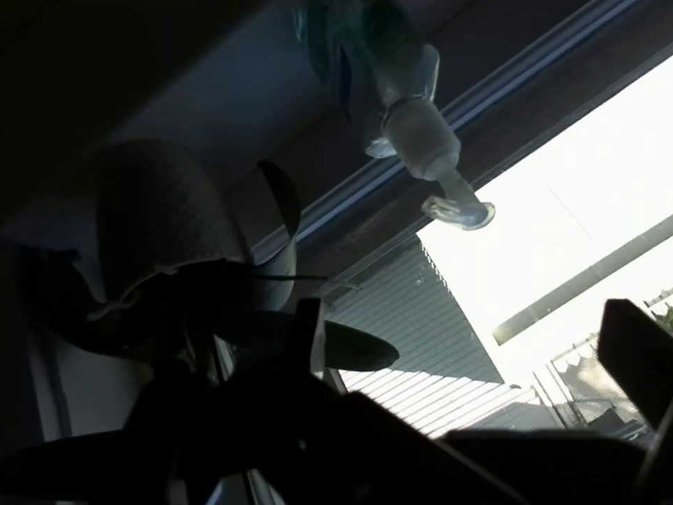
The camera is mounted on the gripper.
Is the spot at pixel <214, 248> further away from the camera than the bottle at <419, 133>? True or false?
True
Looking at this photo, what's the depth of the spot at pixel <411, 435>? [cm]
About 8.6 centimeters from the camera.
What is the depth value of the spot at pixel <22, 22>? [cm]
That's 42.3 centimeters.
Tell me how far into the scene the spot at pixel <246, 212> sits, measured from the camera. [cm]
Roughly 38.1 centimeters.
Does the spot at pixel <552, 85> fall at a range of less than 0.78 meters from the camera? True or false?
True
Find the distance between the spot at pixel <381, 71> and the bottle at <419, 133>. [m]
I get 0.044 meters.
